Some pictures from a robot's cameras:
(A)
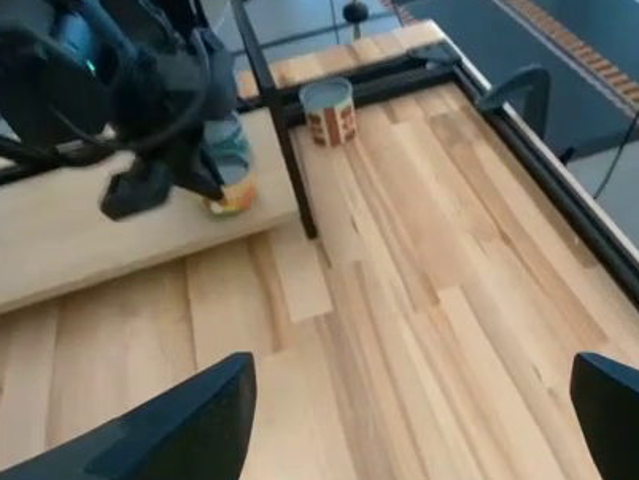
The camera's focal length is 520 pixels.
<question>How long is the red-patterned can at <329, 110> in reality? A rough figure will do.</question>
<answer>About 3 inches</answer>
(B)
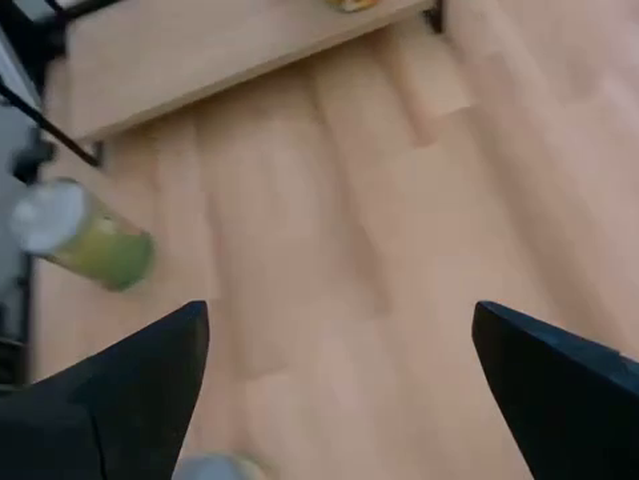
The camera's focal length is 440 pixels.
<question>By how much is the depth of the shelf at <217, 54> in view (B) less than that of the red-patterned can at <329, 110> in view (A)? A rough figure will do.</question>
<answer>7 inches</answer>
